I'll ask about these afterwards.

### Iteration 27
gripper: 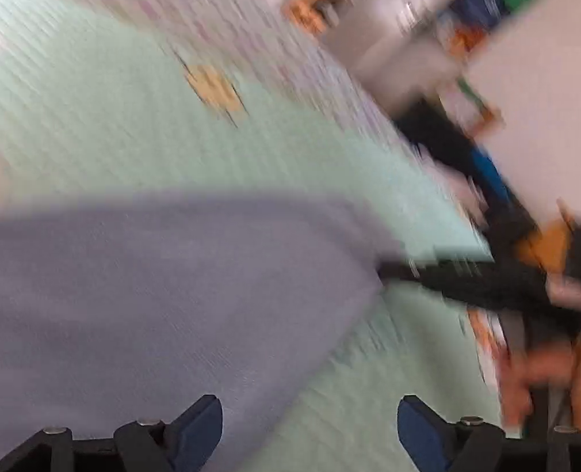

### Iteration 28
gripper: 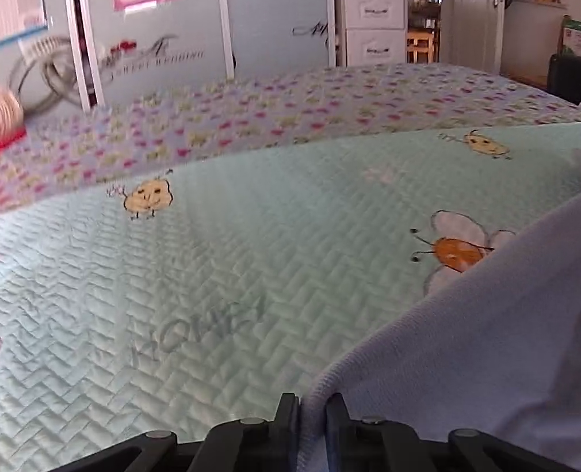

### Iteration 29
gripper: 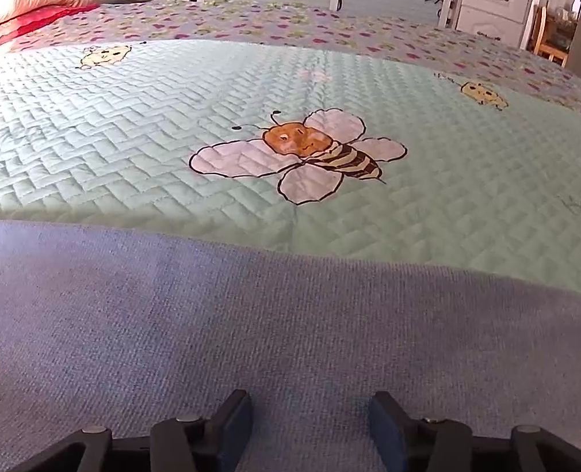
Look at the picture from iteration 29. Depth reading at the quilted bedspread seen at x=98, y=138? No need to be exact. 0.33 m
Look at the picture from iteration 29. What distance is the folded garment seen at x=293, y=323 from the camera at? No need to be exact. 0.17 m
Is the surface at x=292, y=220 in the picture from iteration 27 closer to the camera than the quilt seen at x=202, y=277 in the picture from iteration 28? yes
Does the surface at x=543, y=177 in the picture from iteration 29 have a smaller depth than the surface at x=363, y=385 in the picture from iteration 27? no
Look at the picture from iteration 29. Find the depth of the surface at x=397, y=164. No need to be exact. 0.32 m
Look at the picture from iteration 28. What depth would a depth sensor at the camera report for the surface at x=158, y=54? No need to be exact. 1.96 m
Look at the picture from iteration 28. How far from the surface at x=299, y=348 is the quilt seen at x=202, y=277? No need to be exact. 0.13 m
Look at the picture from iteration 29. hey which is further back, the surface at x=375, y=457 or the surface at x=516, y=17 the surface at x=516, y=17
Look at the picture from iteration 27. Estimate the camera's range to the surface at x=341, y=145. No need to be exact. 0.57 m
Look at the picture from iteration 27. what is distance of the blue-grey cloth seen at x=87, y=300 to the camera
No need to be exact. 0.17 m
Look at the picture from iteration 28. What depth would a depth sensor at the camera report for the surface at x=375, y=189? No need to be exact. 0.55 m
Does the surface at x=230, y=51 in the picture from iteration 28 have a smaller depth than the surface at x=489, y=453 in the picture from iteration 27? no
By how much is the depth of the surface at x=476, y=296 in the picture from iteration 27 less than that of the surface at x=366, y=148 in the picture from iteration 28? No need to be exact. 0.40 m
